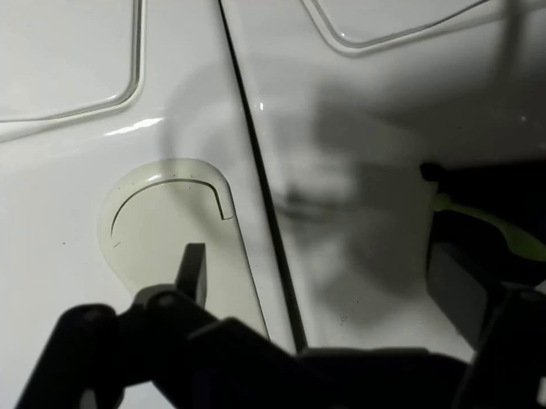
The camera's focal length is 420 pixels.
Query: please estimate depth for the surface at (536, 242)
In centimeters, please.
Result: 44.4
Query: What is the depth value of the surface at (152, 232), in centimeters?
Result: 40.1
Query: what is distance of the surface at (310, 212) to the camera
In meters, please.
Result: 0.423
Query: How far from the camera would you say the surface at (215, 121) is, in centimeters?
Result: 36.4
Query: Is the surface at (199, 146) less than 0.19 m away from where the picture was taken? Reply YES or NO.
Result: NO
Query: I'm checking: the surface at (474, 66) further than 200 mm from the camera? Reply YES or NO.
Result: YES
